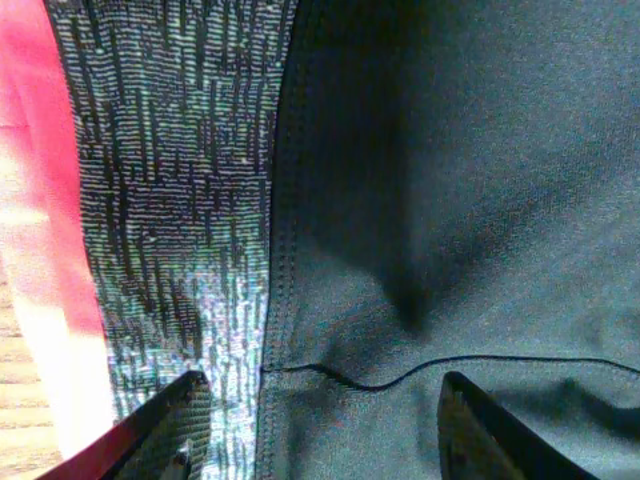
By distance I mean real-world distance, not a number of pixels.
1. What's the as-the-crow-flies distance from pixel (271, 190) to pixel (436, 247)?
4.6 cm
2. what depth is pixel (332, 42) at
8.9 cm
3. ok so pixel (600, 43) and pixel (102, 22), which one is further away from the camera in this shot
pixel (600, 43)
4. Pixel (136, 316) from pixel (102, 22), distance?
6.2 cm
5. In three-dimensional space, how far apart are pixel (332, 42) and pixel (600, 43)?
6.5 cm
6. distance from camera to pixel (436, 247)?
11.3 cm
